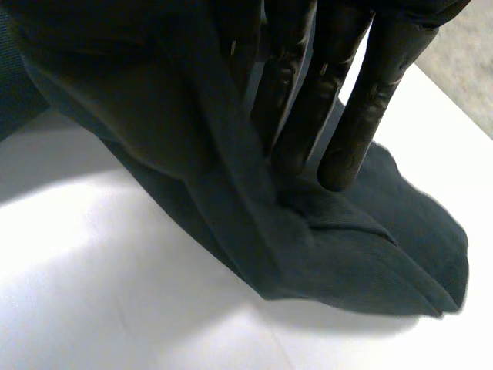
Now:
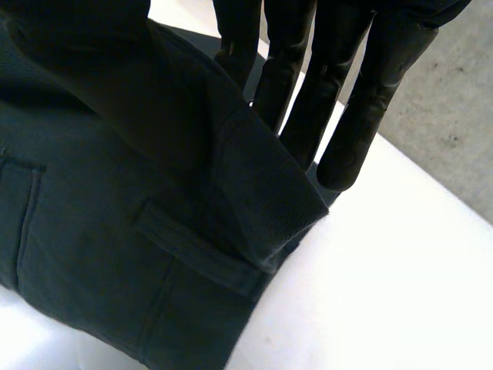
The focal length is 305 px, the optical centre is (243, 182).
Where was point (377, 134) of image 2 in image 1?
hidden
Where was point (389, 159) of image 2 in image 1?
[412, 79]
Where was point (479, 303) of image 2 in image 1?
[474, 210]
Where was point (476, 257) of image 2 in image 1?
[488, 181]
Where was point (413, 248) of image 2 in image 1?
[410, 143]
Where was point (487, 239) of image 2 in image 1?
out of view
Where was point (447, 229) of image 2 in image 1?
[461, 149]
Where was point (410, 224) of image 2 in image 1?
[416, 128]
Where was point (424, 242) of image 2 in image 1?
[426, 145]
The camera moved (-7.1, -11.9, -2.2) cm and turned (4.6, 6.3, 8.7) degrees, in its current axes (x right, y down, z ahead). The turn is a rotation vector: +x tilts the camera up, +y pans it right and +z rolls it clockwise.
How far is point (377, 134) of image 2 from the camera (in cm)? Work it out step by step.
Match in image 1: hidden, so can't triangulate
Estimated depth ≈ 61.1 cm
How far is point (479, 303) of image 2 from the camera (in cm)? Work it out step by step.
Match in image 1: (474, 210)
Lens distortion: small
Without the rotation = (474, 210) rotated by (-4.6, -6.3, -8.7) degrees = (430, 201)
Shift in y = 201 − 303 = -102 px
Pixels from centre = 201 − 182 = 19 px
Depth = (focal length × move down − pixels from centre × move ahead) / shift = (305 × (-11.9) − 19 × (-2.2)) / (-102) = (-3629.5 − (-41.8)) / (-102) = -3587.7 / (-102) = 35.2 cm
